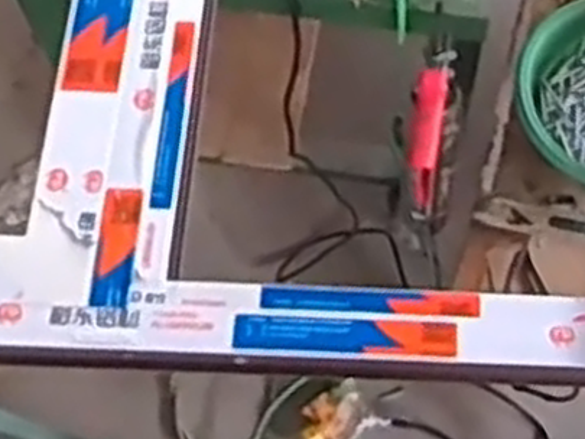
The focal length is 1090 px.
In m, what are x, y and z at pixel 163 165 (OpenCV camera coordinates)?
(-0.094, -0.041, 0.816)

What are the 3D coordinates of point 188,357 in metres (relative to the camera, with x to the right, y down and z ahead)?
(-0.070, 0.094, 0.774)

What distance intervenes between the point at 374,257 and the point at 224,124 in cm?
30.7

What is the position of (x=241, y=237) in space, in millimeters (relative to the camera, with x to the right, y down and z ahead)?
(-78, 27, 1749)

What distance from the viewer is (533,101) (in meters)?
1.106

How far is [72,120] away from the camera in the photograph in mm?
836

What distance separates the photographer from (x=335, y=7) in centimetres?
110.1

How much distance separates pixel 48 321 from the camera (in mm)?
782

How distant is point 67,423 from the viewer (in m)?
1.659

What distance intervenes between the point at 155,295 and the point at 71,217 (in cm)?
8.7

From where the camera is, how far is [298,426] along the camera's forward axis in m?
1.627

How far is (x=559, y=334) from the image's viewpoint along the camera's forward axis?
0.753 m

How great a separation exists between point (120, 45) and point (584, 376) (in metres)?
0.431

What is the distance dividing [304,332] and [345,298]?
3.8 centimetres

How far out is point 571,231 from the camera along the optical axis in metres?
1.095

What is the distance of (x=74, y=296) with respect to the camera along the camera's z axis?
785mm

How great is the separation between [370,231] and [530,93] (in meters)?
0.591
